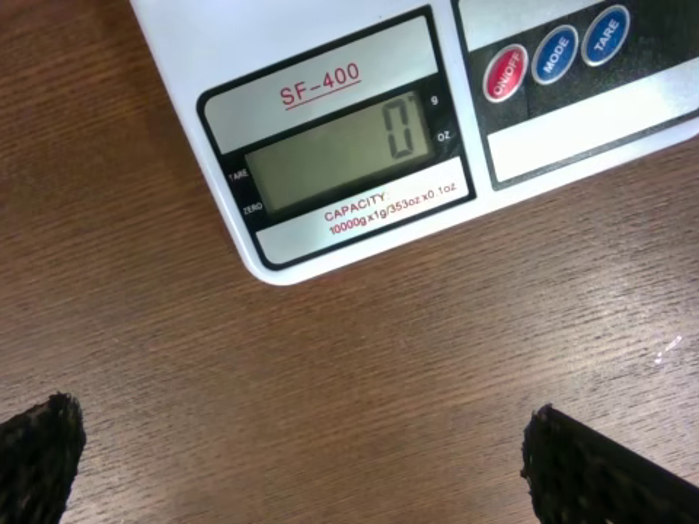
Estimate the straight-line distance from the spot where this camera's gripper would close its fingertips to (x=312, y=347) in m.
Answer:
0.077

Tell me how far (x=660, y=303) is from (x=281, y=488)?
158 millimetres

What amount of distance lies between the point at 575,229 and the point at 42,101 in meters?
0.183

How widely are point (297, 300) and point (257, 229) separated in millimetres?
35

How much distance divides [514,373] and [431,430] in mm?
38

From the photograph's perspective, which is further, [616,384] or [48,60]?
[616,384]

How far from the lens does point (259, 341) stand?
16.9cm

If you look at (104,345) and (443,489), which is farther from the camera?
(443,489)

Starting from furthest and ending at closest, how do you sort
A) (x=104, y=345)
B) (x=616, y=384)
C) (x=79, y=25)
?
(x=616, y=384)
(x=104, y=345)
(x=79, y=25)

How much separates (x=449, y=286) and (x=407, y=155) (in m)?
0.053

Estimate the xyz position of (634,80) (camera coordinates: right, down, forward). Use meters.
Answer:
(0.082, -0.053, 0.143)

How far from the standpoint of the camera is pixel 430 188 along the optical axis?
5.75 inches

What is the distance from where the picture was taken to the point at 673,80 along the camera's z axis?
145 mm

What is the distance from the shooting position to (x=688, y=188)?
171 mm

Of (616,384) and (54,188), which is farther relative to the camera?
(616,384)

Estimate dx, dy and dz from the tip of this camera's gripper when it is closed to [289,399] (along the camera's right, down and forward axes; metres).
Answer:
(-0.014, 0.017, 0.081)

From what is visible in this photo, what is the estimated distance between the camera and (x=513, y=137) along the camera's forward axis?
14.4 cm

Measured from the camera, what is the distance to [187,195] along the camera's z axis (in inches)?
6.10

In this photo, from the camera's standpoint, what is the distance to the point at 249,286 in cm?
16.4

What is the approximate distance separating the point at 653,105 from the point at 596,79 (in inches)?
0.80

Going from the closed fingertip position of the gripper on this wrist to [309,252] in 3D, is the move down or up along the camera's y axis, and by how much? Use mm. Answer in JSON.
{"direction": "up", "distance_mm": 37}

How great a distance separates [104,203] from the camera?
0.501 ft

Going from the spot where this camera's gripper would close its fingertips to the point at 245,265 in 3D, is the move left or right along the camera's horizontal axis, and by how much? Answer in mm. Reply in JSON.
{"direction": "left", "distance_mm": 25}

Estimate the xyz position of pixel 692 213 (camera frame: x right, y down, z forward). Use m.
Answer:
(0.119, -0.017, 0.174)

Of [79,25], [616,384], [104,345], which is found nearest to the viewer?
[79,25]

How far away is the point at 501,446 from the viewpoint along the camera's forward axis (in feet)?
0.617

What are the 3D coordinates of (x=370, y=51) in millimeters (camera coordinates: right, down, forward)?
(6, -58, 130)
